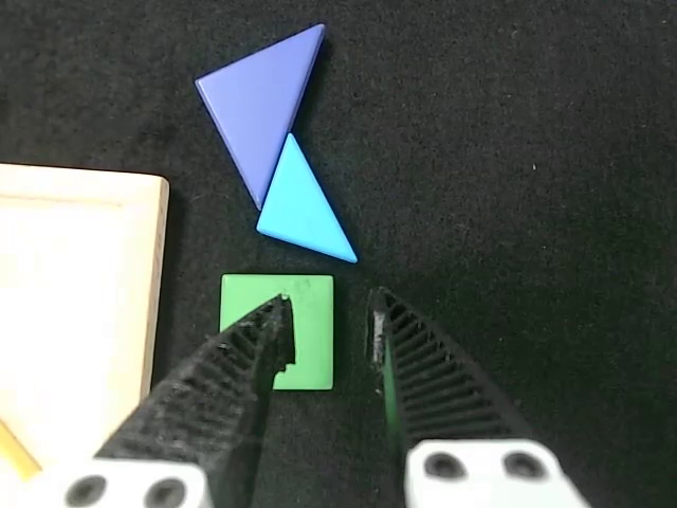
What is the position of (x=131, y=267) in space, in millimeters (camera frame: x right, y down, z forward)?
(-67, 7, 160)

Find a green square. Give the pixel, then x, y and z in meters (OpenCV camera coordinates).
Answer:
(313, 332), at (-0.006, 0.028, 0.154)

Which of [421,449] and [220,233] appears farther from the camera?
[220,233]

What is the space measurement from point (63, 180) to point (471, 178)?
140 mm

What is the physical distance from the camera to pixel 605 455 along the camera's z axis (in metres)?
0.161

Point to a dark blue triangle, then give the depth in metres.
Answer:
(259, 101), 0.162 metres

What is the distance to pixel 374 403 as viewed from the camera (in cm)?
16.0

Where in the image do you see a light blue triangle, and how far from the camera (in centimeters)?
[304,212], 15.9 centimeters

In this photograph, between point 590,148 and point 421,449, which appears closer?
point 421,449

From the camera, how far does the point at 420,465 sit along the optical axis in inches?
3.00

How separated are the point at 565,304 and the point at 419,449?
11.0 cm

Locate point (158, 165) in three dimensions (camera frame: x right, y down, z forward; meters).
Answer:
(-0.060, -0.028, 0.167)

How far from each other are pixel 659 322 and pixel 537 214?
0.183ft

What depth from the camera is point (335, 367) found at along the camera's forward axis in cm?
16.0

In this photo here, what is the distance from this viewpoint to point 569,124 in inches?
6.93

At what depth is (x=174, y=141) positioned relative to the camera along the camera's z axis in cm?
16.8

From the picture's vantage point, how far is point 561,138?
6.90 inches

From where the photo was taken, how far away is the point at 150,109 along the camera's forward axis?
0.170m

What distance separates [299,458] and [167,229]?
0.289 feet
